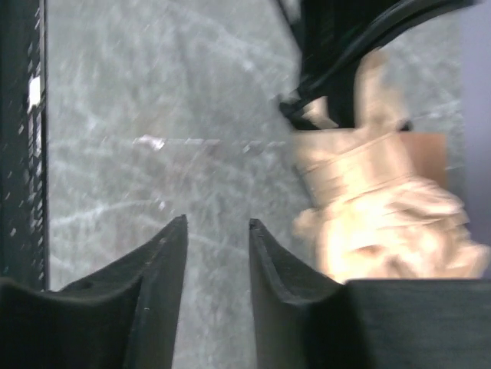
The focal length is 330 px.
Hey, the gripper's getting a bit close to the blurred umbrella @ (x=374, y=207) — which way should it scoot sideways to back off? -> left
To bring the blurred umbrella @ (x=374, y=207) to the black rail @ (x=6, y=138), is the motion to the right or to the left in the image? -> left
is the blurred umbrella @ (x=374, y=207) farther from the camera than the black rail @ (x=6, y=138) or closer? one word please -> closer
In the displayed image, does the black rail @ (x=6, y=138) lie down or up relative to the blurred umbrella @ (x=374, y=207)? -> up
